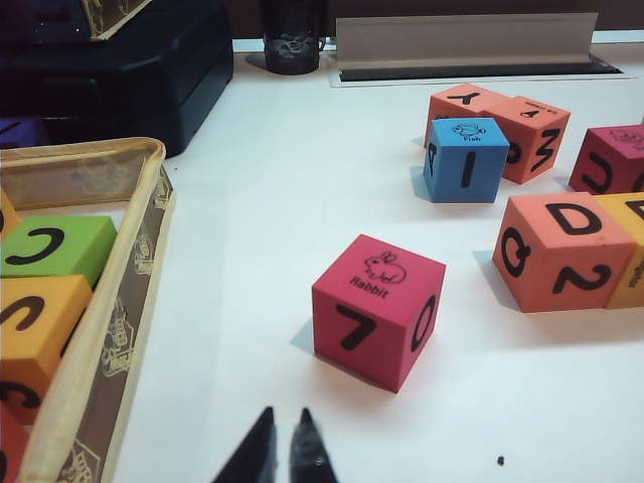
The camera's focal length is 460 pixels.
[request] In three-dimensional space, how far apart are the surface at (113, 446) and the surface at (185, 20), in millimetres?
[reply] around 423 millimetres
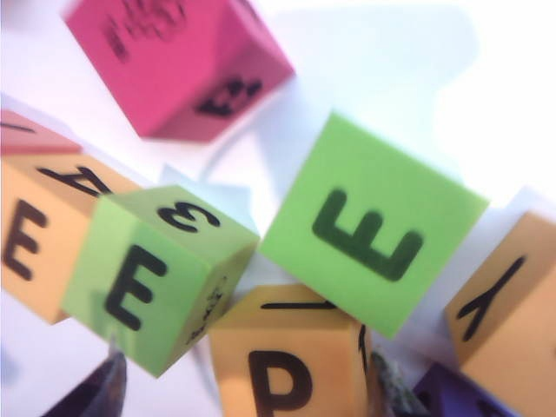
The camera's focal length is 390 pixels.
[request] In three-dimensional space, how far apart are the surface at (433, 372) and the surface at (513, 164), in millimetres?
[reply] around 87 millimetres
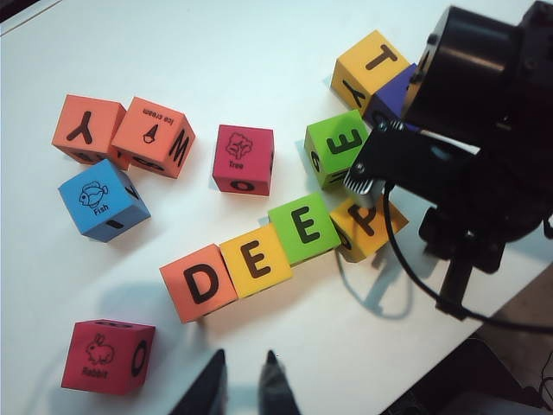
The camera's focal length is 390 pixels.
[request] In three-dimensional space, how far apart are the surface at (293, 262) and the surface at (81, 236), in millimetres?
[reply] around 215 millimetres
